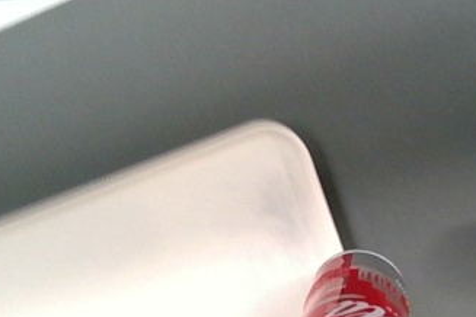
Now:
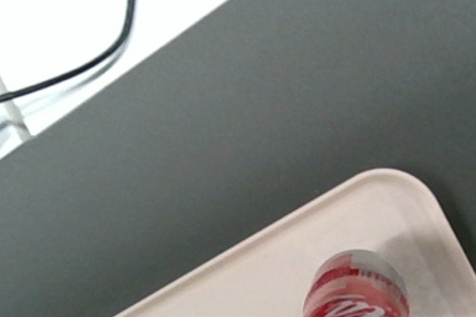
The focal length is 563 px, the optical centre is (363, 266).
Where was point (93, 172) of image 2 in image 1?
[24, 83]
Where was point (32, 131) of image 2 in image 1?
out of view
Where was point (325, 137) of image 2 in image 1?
[229, 90]
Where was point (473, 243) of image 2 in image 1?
[335, 195]
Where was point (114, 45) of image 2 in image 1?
out of view
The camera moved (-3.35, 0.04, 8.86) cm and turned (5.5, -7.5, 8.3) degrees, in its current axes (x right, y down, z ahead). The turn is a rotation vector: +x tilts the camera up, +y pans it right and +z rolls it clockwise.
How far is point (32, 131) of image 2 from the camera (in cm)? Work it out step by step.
Same point in image 1: out of view, so can't triangulate
Depth ≈ 37.3 cm
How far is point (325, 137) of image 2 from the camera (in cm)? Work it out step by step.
Same point in image 1: (229, 90)
Lens distortion: small
Without the rotation = (229, 90) rotated by (-5.5, 7.5, -8.3) degrees = (288, 166)
Parallax in x = 288 - 325 = -37 px
Pixels from centre = 288 - 363 = -75 px
Depth = (focal length · move right - pixels from centre · move ahead) / parallax = (563 · (-3.35) - (-75) · 8.86) / (-37) = (-1886.05 - (-664.5)) / (-37) = -1221.55 / (-37) = 33.0 cm
